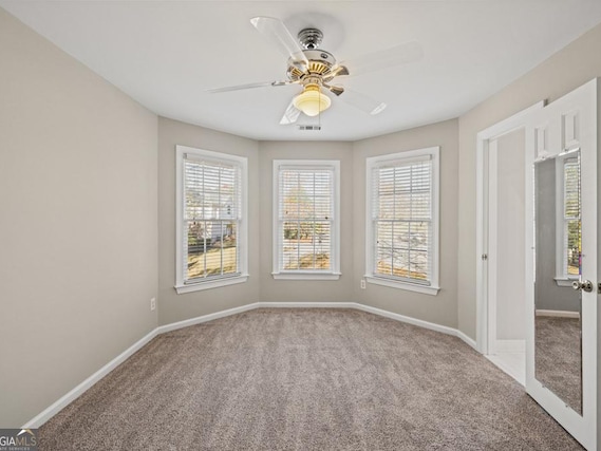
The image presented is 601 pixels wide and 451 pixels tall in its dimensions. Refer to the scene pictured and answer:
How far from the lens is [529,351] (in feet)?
7.69

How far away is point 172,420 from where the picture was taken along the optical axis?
212cm

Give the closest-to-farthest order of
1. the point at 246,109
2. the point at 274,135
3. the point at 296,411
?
the point at 296,411 < the point at 246,109 < the point at 274,135

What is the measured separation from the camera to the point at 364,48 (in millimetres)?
2159

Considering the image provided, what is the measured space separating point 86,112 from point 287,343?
2.79m

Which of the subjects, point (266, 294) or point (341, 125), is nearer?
point (341, 125)

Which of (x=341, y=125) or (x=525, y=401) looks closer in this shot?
(x=525, y=401)

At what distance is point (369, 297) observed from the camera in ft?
15.0

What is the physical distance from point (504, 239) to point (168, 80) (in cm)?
362

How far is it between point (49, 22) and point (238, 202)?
278 centimetres

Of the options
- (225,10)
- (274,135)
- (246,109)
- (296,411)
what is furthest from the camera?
(274,135)

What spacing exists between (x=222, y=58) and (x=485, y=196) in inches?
106

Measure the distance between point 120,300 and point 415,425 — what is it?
2.70 meters

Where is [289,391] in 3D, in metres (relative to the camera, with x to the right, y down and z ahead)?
(-0.08, 1.28, 2.47)

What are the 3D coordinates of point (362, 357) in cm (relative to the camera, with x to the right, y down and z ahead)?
(60, 127, 307)

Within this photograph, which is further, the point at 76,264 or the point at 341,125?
the point at 341,125

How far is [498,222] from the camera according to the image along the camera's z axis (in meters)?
3.35

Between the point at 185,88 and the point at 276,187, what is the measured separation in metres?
2.07

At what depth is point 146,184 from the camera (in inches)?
138

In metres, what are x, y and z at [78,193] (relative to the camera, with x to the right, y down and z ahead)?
(-1.68, -0.24, 2.49)

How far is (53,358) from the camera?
2256 mm

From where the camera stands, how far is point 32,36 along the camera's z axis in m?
2.07

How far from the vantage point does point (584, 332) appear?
5.98 ft
